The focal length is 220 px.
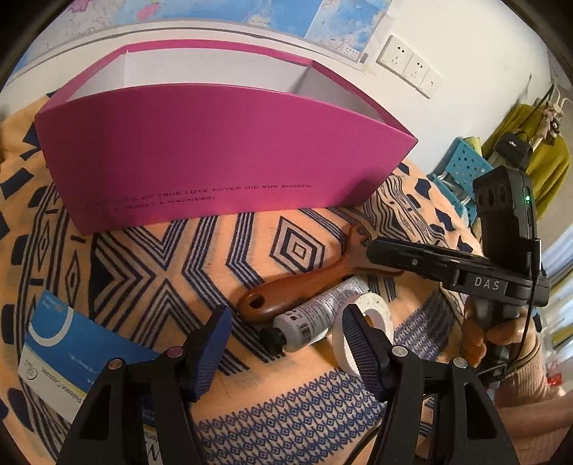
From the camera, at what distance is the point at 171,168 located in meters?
0.113

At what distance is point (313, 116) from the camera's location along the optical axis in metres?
0.116

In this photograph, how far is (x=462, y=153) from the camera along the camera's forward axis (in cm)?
61.2

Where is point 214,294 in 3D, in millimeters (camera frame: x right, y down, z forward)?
(-47, 28, 135)

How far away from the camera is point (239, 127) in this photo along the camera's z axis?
10.7cm

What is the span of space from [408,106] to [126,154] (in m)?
0.654

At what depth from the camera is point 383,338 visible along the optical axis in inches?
3.16

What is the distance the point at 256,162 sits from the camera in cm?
13.7

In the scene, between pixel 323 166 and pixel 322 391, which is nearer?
pixel 322 391

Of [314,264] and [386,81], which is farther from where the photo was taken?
[386,81]

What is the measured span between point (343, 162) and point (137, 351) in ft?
0.622

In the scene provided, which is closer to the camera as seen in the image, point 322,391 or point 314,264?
point 322,391

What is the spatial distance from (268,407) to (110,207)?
0.534ft

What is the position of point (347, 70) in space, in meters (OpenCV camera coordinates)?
(0.126, -0.376, 0.330)

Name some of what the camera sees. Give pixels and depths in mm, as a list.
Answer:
- pink box (215,168): 128 mm
- white tube (319,318): 127 mm

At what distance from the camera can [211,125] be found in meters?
0.099

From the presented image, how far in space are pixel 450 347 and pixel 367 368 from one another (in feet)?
0.600

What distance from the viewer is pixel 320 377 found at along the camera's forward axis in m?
0.125
